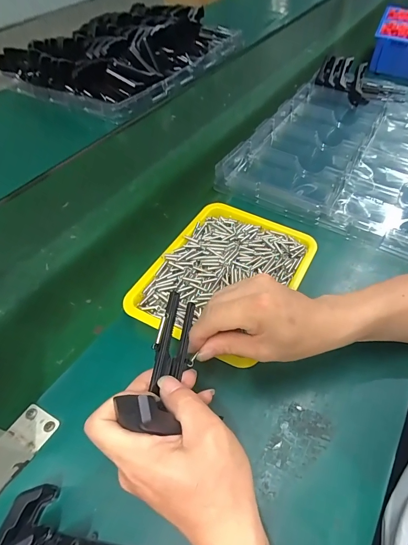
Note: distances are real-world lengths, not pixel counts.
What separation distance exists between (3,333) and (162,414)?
291 mm

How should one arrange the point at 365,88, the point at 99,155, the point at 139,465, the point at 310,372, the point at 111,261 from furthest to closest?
the point at 365,88, the point at 99,155, the point at 111,261, the point at 310,372, the point at 139,465

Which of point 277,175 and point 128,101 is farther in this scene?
point 128,101

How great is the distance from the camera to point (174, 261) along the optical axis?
42.6 cm

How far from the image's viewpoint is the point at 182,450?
0.208m

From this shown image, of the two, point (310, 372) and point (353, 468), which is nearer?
point (353, 468)

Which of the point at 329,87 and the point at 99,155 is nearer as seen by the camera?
the point at 99,155

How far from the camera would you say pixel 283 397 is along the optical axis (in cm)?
32.9

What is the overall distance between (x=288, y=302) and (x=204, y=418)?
0.117 m

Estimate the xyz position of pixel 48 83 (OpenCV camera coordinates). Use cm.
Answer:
(-30.7, -38.2, 77.7)

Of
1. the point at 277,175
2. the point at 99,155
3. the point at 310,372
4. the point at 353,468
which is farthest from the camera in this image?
the point at 99,155

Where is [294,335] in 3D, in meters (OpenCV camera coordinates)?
(0.080, 0.056, 0.267)

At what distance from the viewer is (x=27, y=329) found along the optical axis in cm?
42.4

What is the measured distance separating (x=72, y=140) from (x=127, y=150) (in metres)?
0.145

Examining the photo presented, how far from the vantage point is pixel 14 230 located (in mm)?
539

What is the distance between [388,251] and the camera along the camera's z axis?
17.11 inches

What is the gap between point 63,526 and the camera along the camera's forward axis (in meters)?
0.282

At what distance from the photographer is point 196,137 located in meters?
0.675

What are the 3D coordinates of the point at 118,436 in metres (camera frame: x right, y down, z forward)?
(-0.053, 0.108, 0.214)

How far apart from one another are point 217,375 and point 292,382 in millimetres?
83

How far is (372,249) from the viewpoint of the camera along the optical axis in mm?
449

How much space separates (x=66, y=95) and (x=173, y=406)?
72.5 centimetres

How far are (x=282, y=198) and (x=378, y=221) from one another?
6.74 inches
